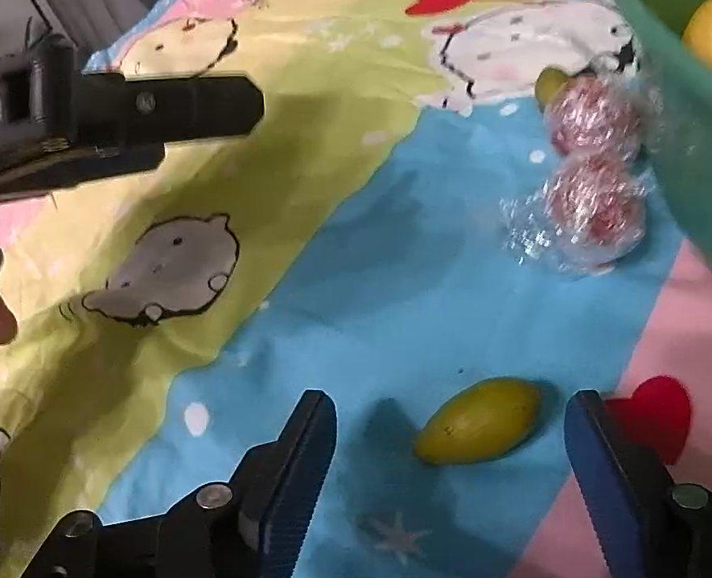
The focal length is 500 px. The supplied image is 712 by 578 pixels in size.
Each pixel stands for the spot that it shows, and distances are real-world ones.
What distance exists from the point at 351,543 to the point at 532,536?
0.045m

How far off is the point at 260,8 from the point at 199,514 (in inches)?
15.15

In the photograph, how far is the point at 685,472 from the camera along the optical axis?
95 millimetres

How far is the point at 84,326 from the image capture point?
0.673 ft

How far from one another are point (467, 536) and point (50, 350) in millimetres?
204

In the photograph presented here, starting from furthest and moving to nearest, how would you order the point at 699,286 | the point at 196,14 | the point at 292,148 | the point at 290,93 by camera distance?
the point at 196,14
the point at 290,93
the point at 292,148
the point at 699,286

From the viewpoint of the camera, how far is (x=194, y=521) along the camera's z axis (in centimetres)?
7.5

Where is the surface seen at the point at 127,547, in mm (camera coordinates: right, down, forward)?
(-41, 44, 71)

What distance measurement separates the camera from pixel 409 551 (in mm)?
110

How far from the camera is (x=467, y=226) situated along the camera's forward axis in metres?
0.163

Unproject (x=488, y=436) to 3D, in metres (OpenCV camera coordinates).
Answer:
(0.030, 0.035, 0.110)

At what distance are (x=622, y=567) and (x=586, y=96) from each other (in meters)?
0.137

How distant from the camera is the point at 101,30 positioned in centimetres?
169.1

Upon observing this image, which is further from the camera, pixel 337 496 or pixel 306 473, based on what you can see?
pixel 337 496

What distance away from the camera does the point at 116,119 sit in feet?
0.330

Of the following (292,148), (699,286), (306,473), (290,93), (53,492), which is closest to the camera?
(306,473)

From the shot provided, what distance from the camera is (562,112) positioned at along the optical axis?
14.4 centimetres

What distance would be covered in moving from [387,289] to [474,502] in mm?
74

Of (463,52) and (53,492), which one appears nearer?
(53,492)

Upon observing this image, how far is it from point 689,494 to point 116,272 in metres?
0.239

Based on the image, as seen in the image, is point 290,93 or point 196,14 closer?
point 290,93

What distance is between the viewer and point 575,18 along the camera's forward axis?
212mm

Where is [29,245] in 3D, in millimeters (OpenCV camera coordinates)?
(-226, -26, 286)
